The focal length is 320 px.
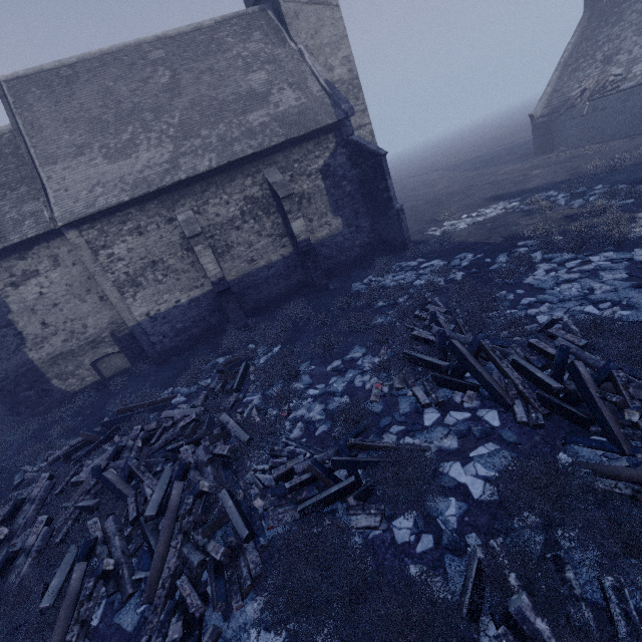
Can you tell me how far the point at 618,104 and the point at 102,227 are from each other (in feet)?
102

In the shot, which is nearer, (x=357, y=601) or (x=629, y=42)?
(x=357, y=601)

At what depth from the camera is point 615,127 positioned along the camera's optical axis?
21547 mm

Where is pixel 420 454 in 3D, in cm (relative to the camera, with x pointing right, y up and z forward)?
(163, -219, 525)

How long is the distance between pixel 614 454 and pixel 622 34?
31.2 meters

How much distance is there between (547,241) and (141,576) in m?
14.3

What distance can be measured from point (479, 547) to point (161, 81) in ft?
63.8

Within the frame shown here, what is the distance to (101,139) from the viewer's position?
44.3 ft

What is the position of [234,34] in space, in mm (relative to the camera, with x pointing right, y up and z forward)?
(-4184, 13808, 15477)

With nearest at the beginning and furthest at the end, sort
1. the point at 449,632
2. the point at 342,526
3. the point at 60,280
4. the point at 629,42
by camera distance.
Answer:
1. the point at 449,632
2. the point at 342,526
3. the point at 60,280
4. the point at 629,42

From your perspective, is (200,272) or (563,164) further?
(563,164)

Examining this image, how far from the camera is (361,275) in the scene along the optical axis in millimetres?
16078

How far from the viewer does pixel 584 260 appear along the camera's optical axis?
9.41 metres

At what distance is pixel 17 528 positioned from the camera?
778 cm

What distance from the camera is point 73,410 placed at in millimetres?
13750

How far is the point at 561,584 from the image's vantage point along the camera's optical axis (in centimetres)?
345

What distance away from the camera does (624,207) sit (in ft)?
38.5

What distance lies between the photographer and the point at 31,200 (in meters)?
13.0

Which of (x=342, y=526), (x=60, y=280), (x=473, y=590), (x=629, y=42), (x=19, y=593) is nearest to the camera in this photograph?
(x=473, y=590)

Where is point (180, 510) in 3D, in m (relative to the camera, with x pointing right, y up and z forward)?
(-2.66, -3.57, 6.06)

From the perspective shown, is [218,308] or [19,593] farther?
[218,308]

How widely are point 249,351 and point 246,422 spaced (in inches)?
167

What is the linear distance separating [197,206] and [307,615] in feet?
46.9
